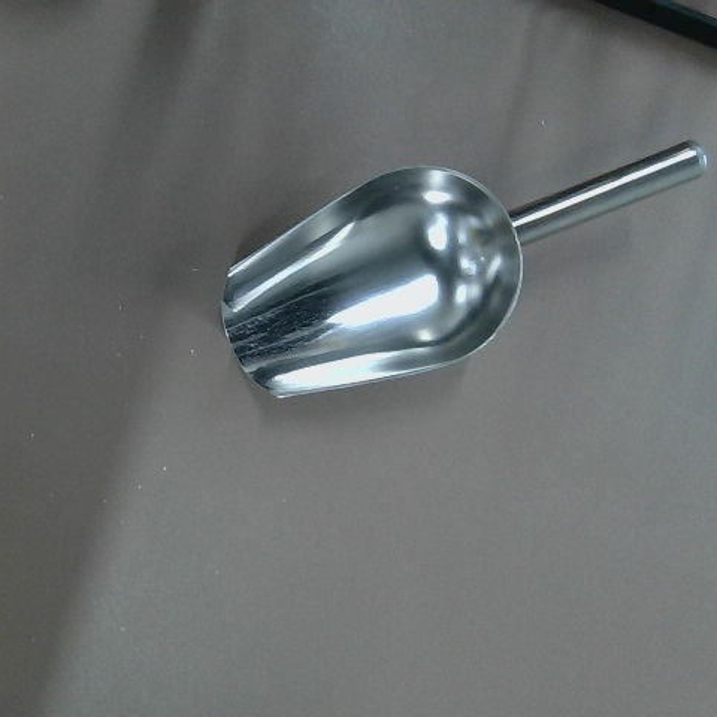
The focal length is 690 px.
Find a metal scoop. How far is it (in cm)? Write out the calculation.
Location: (378, 286)
Endpoints: (422, 167), (505, 320)
Apparent span = sqrt((505 - 422)**2 + (320 - 167)**2) = 174 px
Real span ~ 8.3 cm
Depth = focal length * real span / apparent span = 690 * 8.3 / 174 = 32.9 cm
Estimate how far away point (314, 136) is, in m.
0.363
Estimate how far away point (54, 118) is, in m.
0.356
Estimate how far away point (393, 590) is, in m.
0.365
